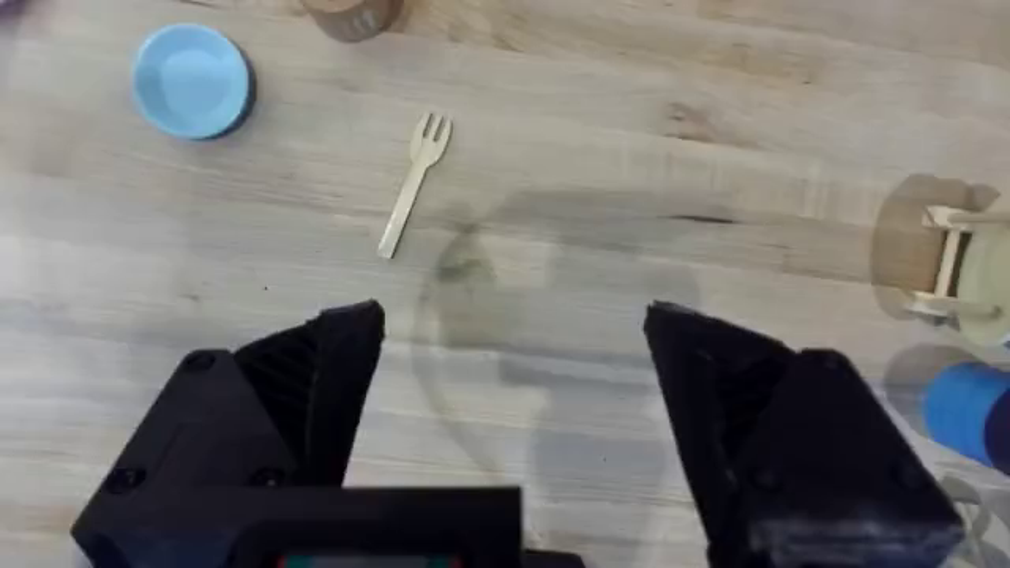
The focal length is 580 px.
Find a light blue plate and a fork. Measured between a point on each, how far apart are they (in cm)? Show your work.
Light blue plate: pixel (191, 70), depth ≈ 41.1 cm
Fork: pixel (433, 131), depth ≈ 42.6 cm
Gap in the image plane ≈ 17.5 cm
Depth gap = 42.6 − 41.1 = 1.5 cm
Total distance = √(gap in the image plane² + depth gap²) = √(17.5² + 1.5²) = 17.6 cm
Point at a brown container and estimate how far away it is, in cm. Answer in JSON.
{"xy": [352, 24], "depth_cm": 39.0}
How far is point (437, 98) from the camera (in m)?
0.426
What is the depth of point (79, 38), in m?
0.407
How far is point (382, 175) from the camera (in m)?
0.428
